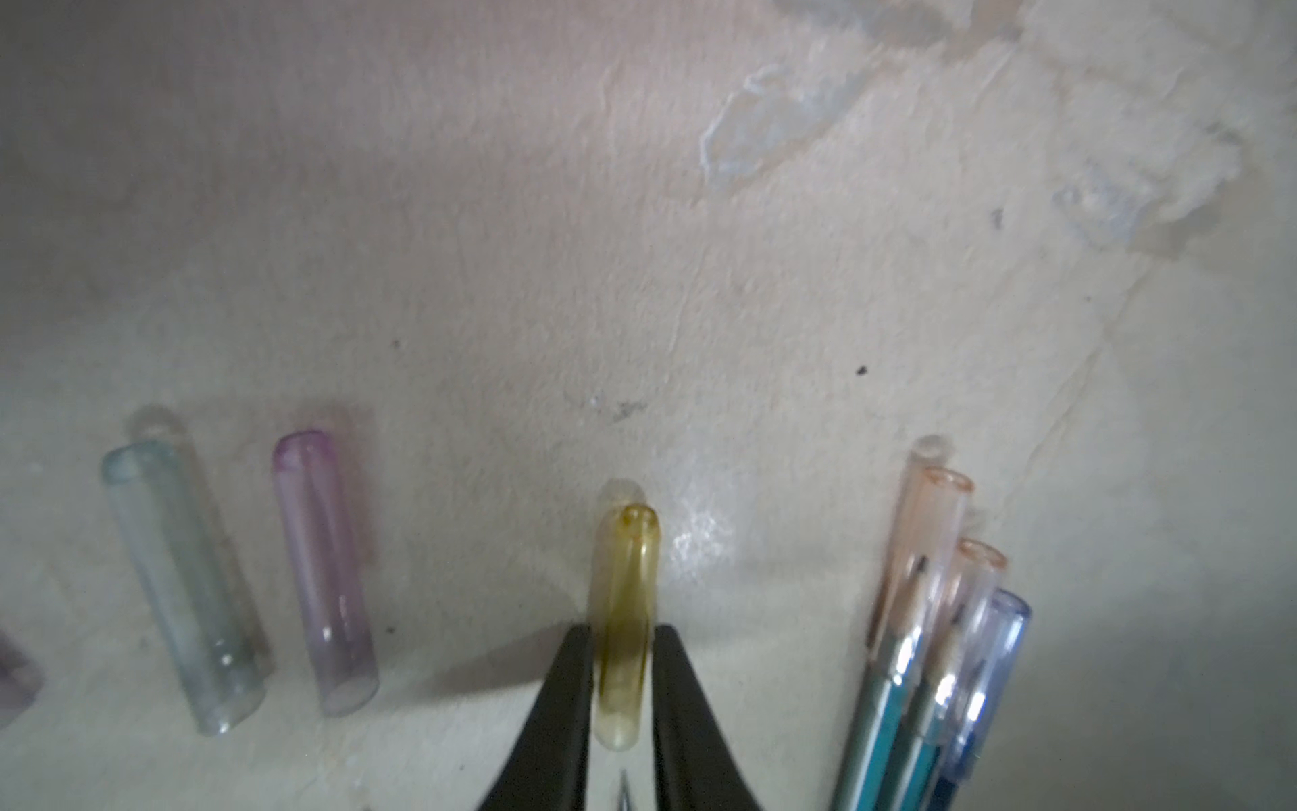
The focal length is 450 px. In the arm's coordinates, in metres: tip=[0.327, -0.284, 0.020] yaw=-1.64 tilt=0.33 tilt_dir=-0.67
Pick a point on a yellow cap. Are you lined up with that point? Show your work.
Yellow cap: pixel (624, 561)
Going straight down, the gripper lands at: (628, 649)
Offset right in the image ≈ -0.001 m
Offset up in the image ≈ 0.021 m
Image right, in the arm's axes = (cos(yaw), sin(yaw)) = (cos(-1.64), sin(-1.64)) = (-0.069, -0.998)
Image up, in the arm's axes = (-sin(yaw), cos(yaw)) = (0.998, -0.069)
Move = offset right × image right + offset up × image up = -0.001 × (-0.069, -0.998) + 0.021 × (0.998, -0.069) = (0.021, 0.000) m
New position = tip + move = (0.327, -0.284) + (0.021, 0.000) = (0.348, -0.284) m
Length of the move = √(0.021² + 0.000²) = 0.021 m
Lined up (within 0.02 m)? 0.021 ≥ 0.02, so no
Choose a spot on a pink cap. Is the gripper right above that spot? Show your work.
Pink cap: pixel (324, 570)
Going straight down, the gripper lands at: (628, 649)
Offset right in the image ≈ -0.054 m
Offset up in the image ≈ 0.024 m
Image right, in the arm's axes = (cos(yaw), sin(yaw)) = (cos(-1.64), sin(-1.64)) = (-0.069, -0.998)
Image up, in the arm's axes = (-sin(yaw), cos(yaw)) = (0.998, -0.069)
Move = offset right × image right + offset up × image up = -0.054 × (-0.069, -0.998) + 0.024 × (0.998, -0.069) = (0.028, 0.052) m
New position = tip + move = (0.327, -0.284) + (0.028, 0.052) = (0.355, -0.232) m
Length of the move = √(0.028² + 0.052²) = 0.059 m
Lined up (within 0.02 m)? 0.059 ≥ 0.02, so no
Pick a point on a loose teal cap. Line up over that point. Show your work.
Loose teal cap: pixel (182, 589)
Going straight down, the gripper lands at: (628, 649)
Offset right in the image ≈ -0.079 m
Offset up in the image ≈ 0.022 m
Image right, in the arm's axes = (cos(yaw), sin(yaw)) = (cos(-1.64), sin(-1.64)) = (-0.069, -0.998)
Image up, in the arm's axes = (-sin(yaw), cos(yaw)) = (0.998, -0.069)
Move = offset right × image right + offset up × image up = -0.079 × (-0.069, -0.998) + 0.022 × (0.998, -0.069) = (0.027, 0.077) m
New position = tip + move = (0.327, -0.284) + (0.027, 0.077) = (0.354, -0.207) m
Length of the move = √(0.027² + 0.077²) = 0.082 m
Lined up already (within 0.02 m)? 0.082 ≥ 0.02, so no
